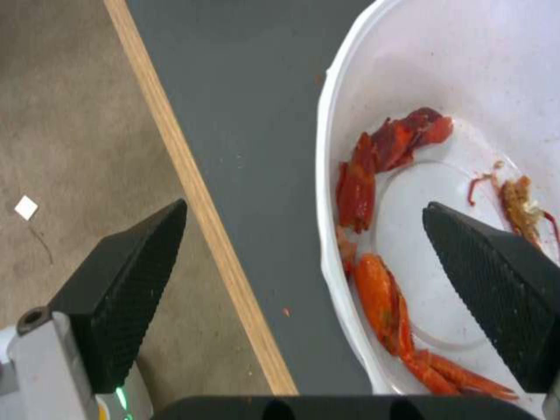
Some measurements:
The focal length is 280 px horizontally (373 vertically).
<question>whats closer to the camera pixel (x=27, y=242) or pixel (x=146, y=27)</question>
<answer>Pixel (x=146, y=27) is the nearer one.</answer>
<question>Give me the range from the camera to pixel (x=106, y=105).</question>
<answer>The depth is 1081 millimeters.</answer>
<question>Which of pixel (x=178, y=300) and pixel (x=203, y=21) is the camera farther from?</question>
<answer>Pixel (x=178, y=300) is farther.</answer>
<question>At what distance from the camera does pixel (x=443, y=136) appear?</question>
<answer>231 millimeters from the camera.</answer>
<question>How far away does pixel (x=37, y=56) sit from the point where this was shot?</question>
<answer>About 1106 millimeters.</answer>
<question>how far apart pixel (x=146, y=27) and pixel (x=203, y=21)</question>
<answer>About 52 millimeters apart.</answer>
